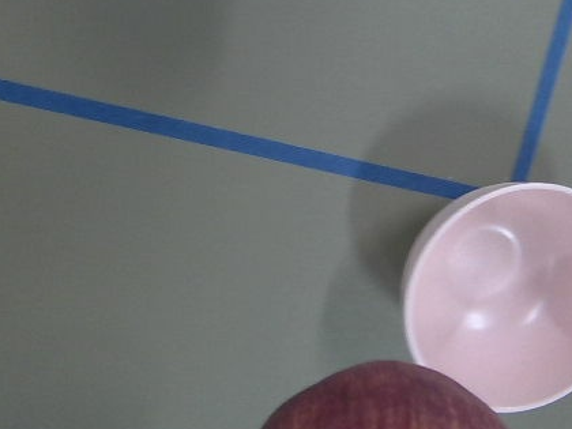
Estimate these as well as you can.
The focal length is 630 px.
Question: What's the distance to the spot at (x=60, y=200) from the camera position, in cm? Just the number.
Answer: 33.5

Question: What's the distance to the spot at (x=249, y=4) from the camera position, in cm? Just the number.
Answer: 31.8

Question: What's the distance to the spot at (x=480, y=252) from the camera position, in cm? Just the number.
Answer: 36.1

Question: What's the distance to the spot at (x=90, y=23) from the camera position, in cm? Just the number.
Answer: 31.4

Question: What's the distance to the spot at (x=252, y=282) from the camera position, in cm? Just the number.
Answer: 35.6

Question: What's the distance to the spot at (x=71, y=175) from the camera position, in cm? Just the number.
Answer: 33.2

